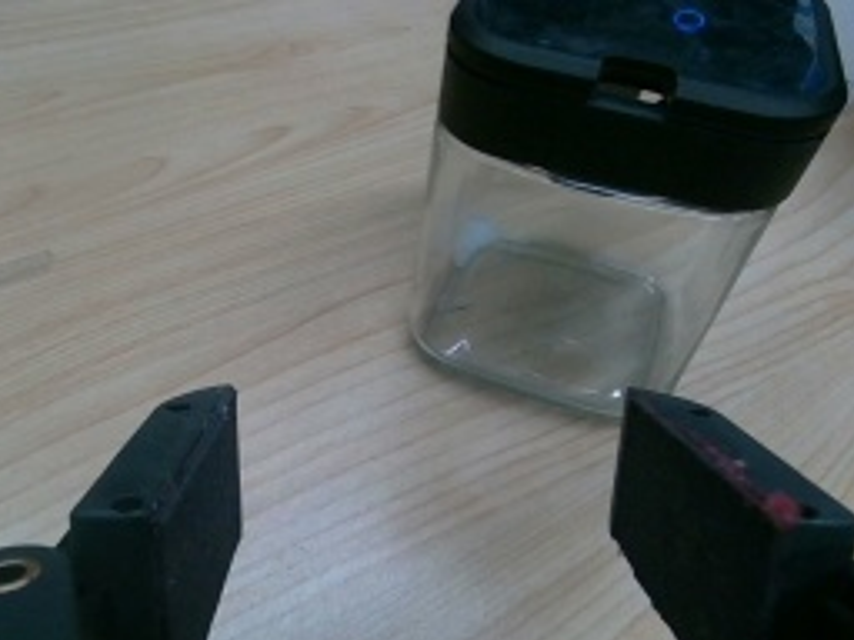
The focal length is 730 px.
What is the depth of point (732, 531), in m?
0.08
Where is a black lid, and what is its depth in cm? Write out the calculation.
Location: (598, 91)
Opposite edges: (442, 105), (842, 105)
Apparent size = 842 - 442 = 400 px
True size ≈ 7.5 cm
Distance from the camera = focal length × true size / apparent size = 730 × 7.5 / 400 = 13.7 cm
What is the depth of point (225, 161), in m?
0.26
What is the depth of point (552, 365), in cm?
19.5
